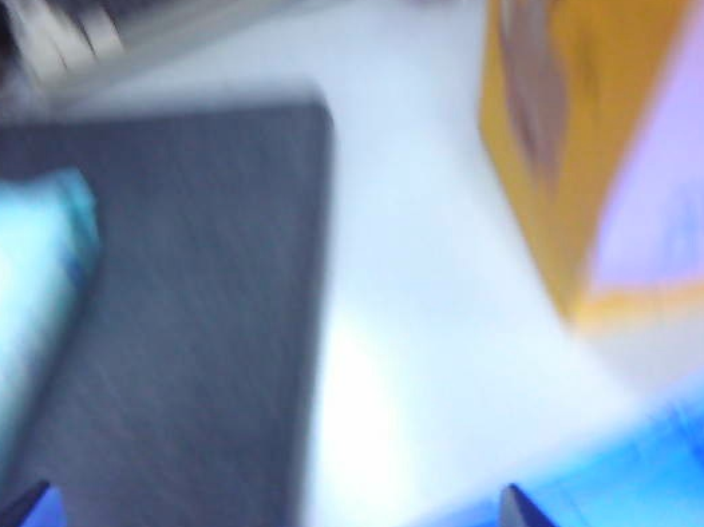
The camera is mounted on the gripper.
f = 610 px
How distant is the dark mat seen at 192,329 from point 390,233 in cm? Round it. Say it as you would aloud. twelve centimetres
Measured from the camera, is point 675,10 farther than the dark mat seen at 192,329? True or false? false
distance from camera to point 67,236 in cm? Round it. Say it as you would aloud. thirty-three centimetres
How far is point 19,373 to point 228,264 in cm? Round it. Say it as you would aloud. eleven centimetres
